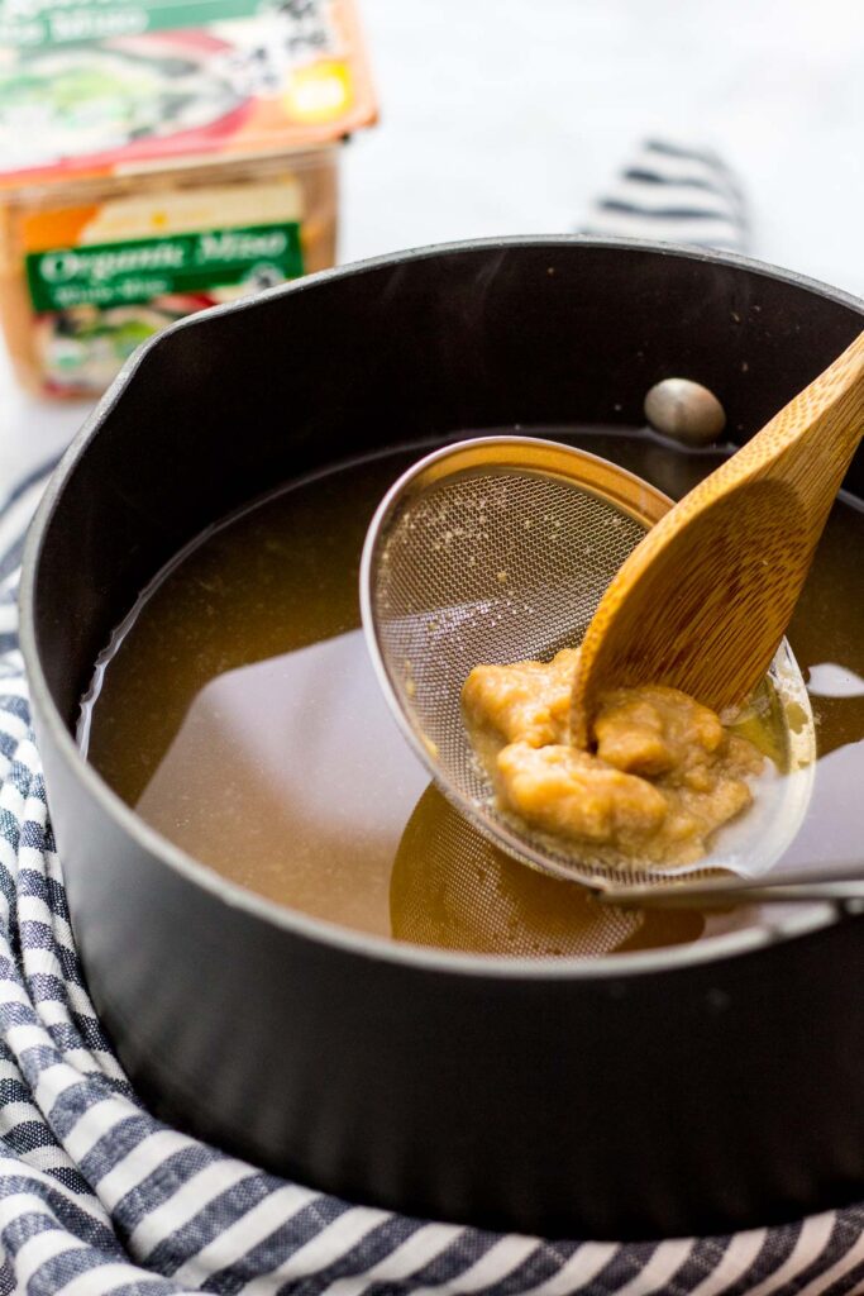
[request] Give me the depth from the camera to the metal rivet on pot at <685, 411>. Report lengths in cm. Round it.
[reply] 51 centimetres
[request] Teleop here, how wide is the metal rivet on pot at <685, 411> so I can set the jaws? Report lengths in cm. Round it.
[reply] 2 centimetres
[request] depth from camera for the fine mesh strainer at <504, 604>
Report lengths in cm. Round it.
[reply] 46 centimetres
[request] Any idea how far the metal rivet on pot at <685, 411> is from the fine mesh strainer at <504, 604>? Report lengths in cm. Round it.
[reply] 8 centimetres
